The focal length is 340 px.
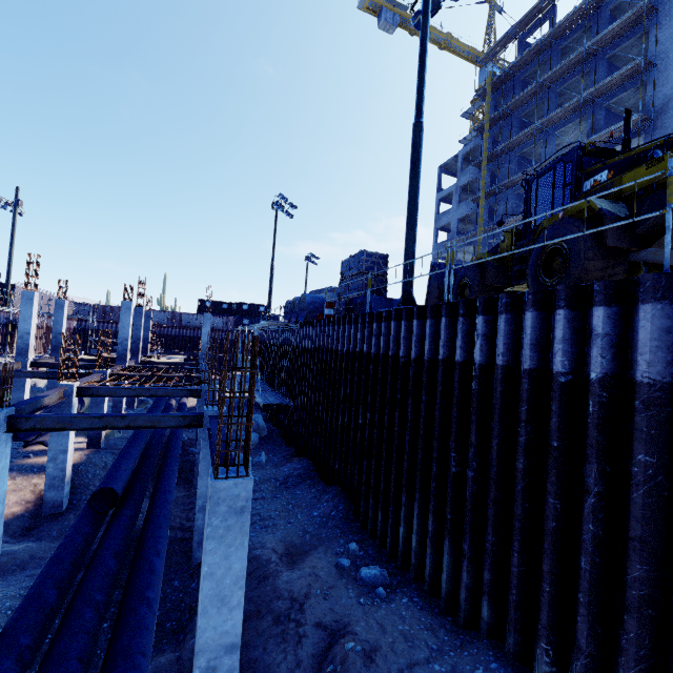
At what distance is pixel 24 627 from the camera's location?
5.46m

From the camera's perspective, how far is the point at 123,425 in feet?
29.5

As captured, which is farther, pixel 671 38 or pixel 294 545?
pixel 671 38

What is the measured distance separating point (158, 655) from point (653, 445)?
10.1m

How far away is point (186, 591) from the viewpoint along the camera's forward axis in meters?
8.75

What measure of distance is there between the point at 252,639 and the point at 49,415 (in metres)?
6.97

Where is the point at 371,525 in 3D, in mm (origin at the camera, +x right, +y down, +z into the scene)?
(968, 5189, 9250)

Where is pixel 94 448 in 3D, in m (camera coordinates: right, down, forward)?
(-12.14, 5.61, 16.86)

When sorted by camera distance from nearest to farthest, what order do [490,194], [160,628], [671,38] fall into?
[160,628] < [671,38] < [490,194]

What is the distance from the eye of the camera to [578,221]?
22.0ft

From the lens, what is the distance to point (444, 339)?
7.09 m

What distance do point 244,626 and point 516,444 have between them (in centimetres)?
653

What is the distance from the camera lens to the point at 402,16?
49.1 meters

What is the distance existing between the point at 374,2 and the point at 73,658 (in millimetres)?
67747

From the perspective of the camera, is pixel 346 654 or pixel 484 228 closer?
pixel 346 654

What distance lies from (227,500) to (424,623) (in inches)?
175

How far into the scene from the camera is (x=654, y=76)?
2381 cm

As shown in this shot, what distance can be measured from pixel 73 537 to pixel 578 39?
4599 cm

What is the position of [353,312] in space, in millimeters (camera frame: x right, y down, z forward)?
(711, -970, 13797)

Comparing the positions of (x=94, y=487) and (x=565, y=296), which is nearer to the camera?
(x=565, y=296)

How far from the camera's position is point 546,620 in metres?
4.69

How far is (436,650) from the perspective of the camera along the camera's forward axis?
555cm

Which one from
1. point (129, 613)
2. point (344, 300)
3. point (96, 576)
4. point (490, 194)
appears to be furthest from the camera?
point (490, 194)
